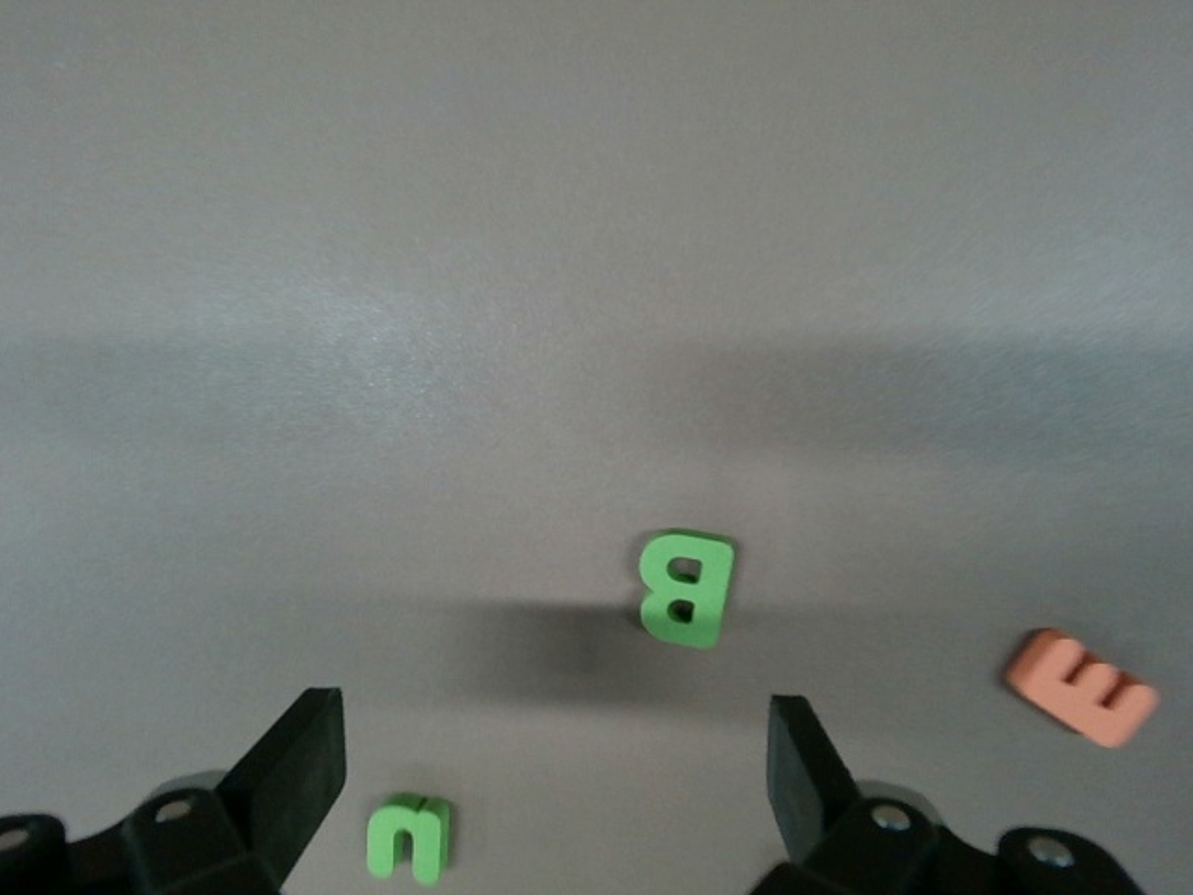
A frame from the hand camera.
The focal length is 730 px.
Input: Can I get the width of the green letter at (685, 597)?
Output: 2.3 cm wide.
